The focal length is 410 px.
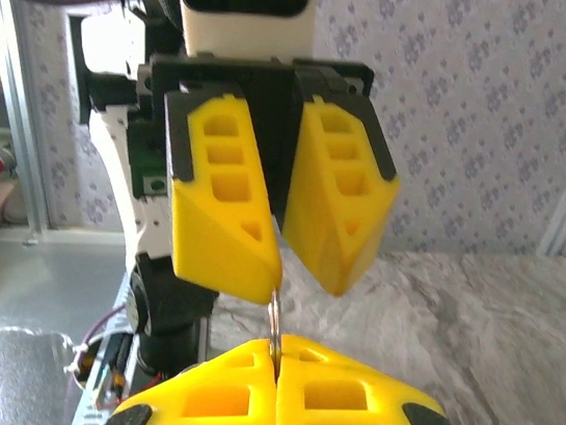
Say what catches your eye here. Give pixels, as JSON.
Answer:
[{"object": "thin wire ring", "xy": [275, 320]}]

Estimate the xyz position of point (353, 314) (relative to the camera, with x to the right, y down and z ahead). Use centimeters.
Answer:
(10.3, 14.9, 59.9)

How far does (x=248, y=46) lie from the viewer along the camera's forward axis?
156 mm

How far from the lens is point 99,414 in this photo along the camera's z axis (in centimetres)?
40.9

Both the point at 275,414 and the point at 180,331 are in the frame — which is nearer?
the point at 275,414

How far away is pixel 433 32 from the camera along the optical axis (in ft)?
2.144

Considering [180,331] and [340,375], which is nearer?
[340,375]

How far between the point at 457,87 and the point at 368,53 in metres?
0.175

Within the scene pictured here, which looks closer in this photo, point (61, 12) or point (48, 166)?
point (61, 12)

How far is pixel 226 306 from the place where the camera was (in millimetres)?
576

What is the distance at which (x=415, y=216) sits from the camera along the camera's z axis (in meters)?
0.811

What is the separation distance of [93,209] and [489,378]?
2.182 feet

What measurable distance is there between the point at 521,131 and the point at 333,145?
77.0cm

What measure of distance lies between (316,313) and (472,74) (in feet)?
1.581

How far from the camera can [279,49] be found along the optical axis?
0.159 m

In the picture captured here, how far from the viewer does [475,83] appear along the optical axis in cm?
70.3

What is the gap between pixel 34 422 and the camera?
394 mm

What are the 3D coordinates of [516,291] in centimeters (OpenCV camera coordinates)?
(39.8, 13.4, 69.9)
